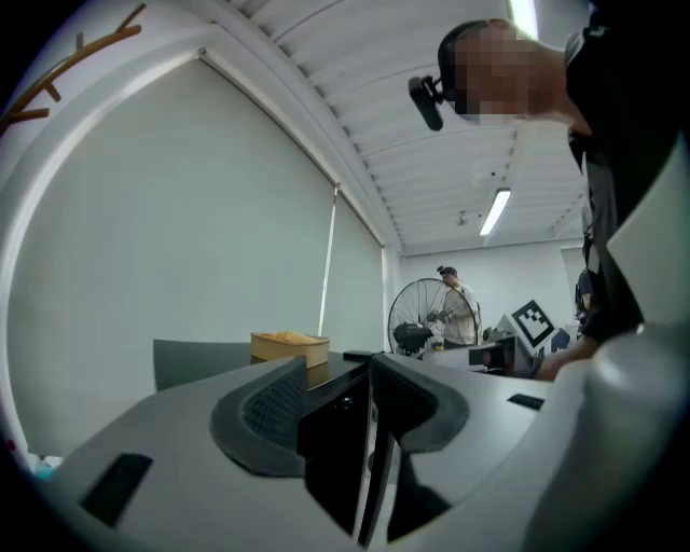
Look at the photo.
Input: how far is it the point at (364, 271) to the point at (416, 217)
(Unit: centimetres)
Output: Straight line: 139.4 centimetres.
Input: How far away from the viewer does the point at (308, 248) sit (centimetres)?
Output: 121.9 centimetres, roughly.
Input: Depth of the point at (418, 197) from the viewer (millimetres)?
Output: 2108 millimetres.
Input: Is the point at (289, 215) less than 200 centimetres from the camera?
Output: Yes
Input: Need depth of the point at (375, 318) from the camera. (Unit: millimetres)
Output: Roughly 2355 millimetres.
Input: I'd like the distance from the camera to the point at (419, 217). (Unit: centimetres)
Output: The depth is 251.8 centimetres.
